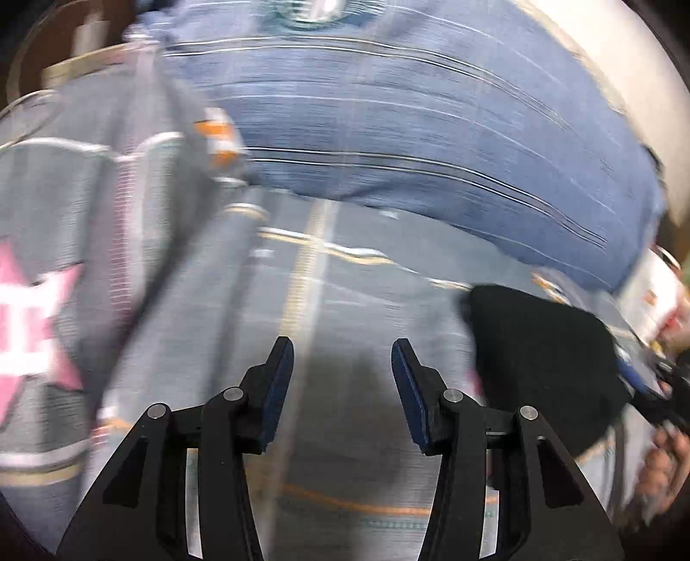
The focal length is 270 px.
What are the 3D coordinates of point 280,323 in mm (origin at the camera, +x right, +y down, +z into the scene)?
(-41, 28, 174)

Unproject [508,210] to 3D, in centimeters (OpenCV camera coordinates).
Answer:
(23.5, -10.1, 31.2)

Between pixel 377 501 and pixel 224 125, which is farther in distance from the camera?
pixel 224 125

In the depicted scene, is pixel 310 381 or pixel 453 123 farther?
pixel 453 123

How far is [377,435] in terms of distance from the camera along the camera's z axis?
13.8 centimetres

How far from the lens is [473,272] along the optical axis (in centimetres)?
27.3

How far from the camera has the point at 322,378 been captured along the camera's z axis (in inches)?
6.10

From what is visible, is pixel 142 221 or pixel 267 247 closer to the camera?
pixel 142 221

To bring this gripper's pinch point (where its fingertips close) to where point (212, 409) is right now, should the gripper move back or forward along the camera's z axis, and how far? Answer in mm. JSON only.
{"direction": "back", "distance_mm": 65}

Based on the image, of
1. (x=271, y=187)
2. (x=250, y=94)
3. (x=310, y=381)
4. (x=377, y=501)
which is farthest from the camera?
(x=271, y=187)

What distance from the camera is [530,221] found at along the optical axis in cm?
32.2

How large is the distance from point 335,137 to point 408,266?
15.5cm

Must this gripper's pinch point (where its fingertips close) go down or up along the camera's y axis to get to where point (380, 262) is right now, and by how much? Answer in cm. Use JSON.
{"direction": "up", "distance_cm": 5.3}

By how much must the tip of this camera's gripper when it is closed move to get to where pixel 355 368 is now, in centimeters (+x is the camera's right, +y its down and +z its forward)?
(0.9, 2.1, 3.4)

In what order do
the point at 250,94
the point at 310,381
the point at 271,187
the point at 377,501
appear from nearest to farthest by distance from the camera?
the point at 377,501
the point at 310,381
the point at 250,94
the point at 271,187

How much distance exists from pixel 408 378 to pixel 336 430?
72 mm

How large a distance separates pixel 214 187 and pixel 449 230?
0.912 ft

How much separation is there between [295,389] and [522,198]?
0.371m

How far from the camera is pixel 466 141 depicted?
25.9 centimetres

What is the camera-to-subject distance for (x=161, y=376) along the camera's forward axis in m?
0.115

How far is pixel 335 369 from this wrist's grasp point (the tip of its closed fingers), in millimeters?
37

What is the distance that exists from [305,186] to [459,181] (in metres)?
0.188

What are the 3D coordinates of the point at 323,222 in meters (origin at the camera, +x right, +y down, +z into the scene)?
(-0.019, -0.062, 0.270)

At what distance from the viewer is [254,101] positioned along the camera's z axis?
22.0cm

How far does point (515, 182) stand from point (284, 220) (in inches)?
12.02

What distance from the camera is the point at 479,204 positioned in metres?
0.307

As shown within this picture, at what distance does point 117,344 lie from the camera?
113 millimetres
